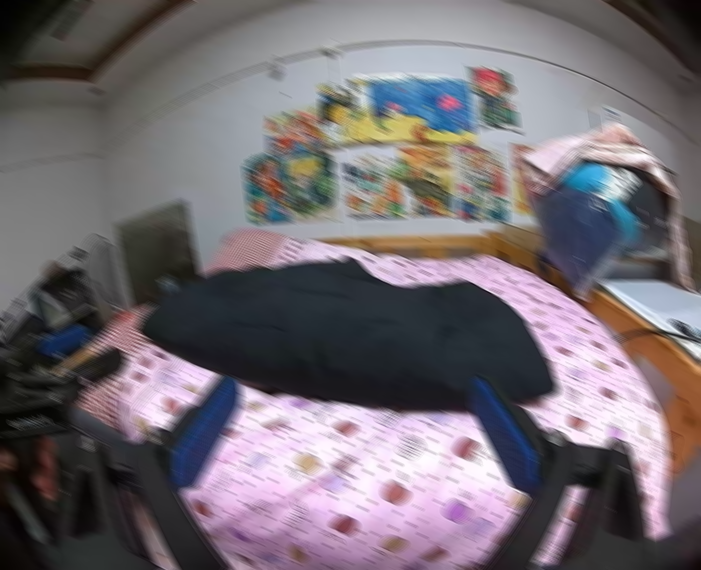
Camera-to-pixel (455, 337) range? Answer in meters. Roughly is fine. 0.29
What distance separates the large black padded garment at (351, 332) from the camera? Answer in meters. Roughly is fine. 0.30
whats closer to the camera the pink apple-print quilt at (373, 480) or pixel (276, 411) pink apple-print quilt at (373, 480)
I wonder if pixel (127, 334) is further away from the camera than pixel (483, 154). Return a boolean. false
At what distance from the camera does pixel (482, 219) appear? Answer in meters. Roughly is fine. 1.36
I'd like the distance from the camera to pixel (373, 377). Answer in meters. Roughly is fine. 0.27
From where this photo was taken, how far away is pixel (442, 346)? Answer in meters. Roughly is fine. 0.28
